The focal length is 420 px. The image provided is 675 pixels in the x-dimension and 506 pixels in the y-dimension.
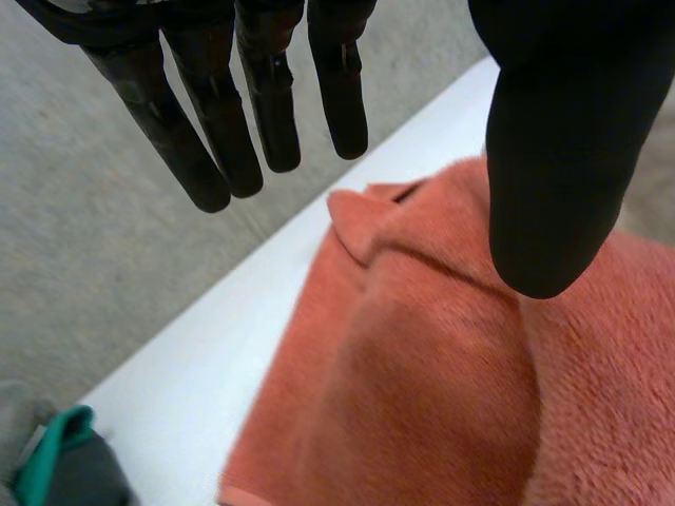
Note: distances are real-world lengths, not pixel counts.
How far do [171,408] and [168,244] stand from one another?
0.255 meters

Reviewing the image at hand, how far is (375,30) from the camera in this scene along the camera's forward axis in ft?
2.501

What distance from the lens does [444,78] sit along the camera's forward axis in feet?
2.843

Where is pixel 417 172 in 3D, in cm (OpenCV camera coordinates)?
(11.0, -11.8, 58.0)

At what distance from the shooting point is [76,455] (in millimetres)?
365

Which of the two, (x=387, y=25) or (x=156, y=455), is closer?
(x=156, y=455)

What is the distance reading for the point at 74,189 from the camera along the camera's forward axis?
21.35 inches

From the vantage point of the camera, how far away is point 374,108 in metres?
0.782

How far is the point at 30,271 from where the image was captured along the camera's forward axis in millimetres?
527

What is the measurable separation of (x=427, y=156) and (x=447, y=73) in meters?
0.375

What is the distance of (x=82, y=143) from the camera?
21.30 inches

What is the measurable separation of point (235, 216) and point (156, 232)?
121 mm

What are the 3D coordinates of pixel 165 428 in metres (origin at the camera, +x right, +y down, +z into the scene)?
(-0.182, 0.180, 0.430)

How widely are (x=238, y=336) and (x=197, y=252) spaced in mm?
190

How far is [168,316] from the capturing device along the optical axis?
0.624m

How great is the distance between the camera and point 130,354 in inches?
23.63

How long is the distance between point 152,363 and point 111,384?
0.236 ft

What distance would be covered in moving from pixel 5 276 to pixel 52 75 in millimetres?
260

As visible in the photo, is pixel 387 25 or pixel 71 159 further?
pixel 387 25

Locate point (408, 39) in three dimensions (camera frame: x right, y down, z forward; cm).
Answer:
(13.7, -42.5, 80.5)

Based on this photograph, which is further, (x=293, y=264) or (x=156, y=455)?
(x=293, y=264)
